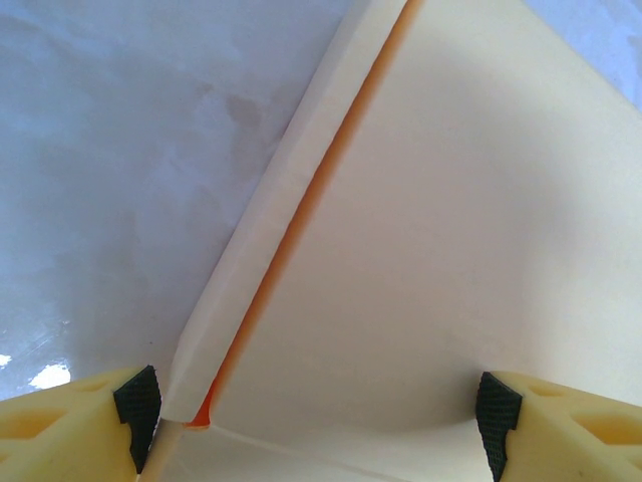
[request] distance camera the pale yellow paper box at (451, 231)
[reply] ~9.9 centimeters
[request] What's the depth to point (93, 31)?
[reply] ~9.2 centimeters
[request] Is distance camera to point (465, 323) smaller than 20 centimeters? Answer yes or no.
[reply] Yes
